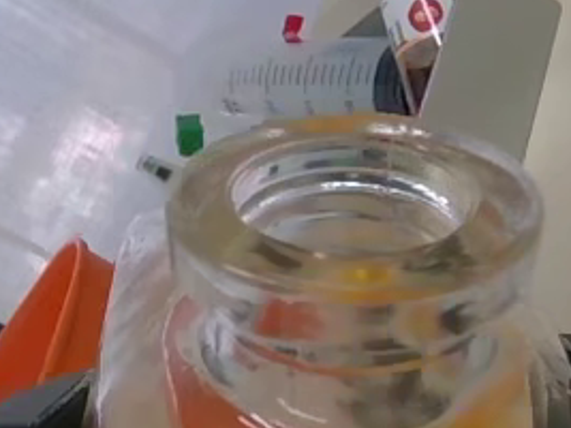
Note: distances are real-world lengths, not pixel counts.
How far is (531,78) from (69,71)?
0.498 m

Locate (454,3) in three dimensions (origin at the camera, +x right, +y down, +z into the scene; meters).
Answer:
(0.068, -0.084, 0.355)

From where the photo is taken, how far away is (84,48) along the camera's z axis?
0.771 m

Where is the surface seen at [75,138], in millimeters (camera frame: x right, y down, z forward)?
(-184, -65, 745)

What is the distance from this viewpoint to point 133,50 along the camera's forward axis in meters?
0.792

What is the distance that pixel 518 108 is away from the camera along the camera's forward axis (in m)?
0.355

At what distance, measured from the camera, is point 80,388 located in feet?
0.285

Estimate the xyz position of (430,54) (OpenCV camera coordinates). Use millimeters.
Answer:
(60, -65, 358)

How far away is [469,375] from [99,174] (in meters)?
0.688

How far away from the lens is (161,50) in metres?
0.805

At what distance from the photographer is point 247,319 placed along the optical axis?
0.081m

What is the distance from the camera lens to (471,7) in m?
0.357

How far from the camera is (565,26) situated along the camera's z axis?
37.9cm

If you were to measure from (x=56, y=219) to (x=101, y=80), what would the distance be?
0.138 meters

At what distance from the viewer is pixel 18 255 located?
0.693 metres
